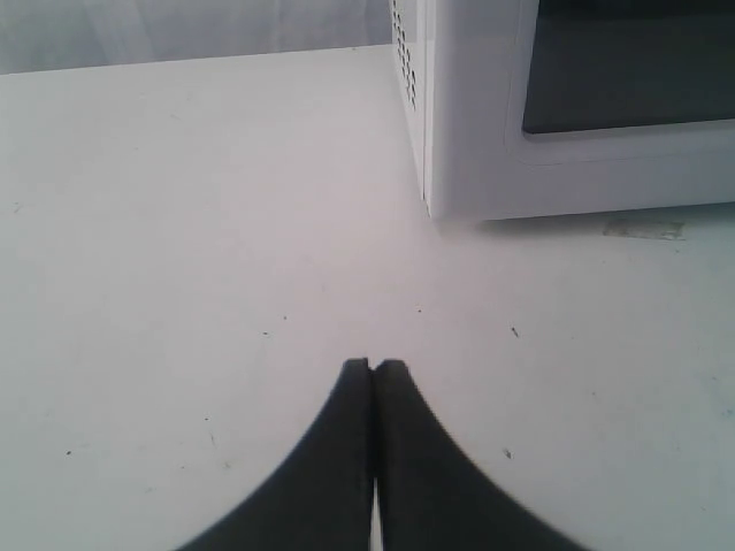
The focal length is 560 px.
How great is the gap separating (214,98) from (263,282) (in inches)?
12.73

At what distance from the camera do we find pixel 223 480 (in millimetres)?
258

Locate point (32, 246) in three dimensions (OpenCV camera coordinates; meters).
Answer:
(-0.238, -0.021, 0.405)

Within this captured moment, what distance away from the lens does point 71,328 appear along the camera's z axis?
0.339 meters

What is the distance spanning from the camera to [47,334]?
1.100 feet

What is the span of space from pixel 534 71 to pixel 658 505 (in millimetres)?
208

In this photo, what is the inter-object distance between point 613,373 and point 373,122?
33.4cm

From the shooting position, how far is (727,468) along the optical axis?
9.88 inches

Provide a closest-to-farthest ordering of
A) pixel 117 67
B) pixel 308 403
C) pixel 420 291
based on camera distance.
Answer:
pixel 308 403
pixel 420 291
pixel 117 67

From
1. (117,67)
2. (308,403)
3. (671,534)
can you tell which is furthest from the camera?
(117,67)

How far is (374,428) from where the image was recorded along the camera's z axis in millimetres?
91

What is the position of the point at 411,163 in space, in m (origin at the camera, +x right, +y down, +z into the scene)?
(0.037, -0.093, 0.469)

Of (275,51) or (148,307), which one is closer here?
(148,307)

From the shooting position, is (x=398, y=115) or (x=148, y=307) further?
(x=398, y=115)

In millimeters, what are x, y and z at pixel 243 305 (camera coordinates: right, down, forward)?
(-76, 18, 348)

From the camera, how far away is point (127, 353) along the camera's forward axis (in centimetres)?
32.1

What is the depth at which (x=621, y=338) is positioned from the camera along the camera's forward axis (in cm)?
31.2

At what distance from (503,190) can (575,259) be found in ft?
0.230

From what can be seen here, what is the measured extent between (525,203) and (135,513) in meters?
0.266

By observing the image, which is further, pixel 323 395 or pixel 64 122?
pixel 64 122

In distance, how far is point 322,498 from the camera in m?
0.071

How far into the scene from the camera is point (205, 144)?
20.34 inches

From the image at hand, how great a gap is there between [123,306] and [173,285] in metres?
0.031
